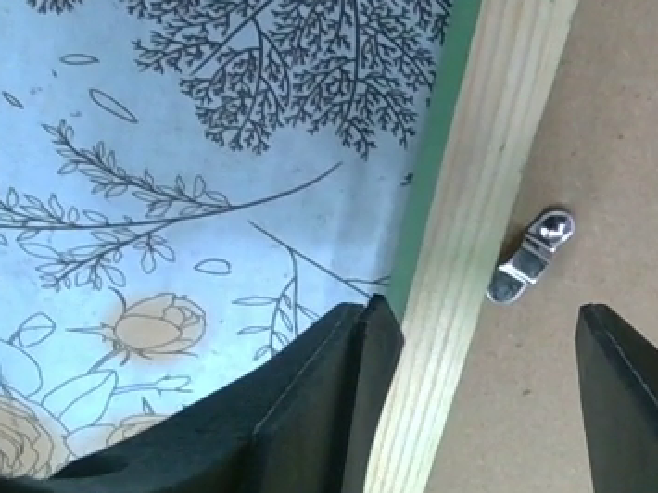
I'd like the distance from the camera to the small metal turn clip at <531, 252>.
roughly 16.0 cm
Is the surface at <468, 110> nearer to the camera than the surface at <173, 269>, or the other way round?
the surface at <468, 110>
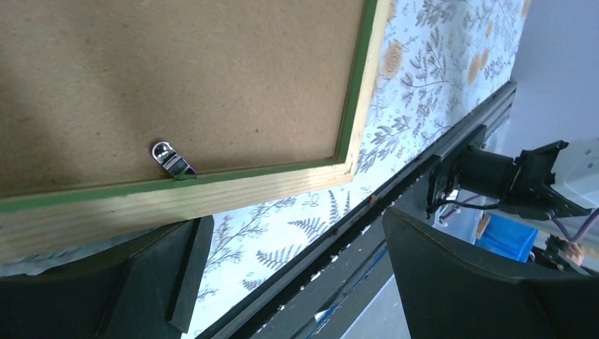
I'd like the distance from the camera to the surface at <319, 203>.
roughly 22.5 cm
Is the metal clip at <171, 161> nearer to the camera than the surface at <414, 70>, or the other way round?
the metal clip at <171, 161>
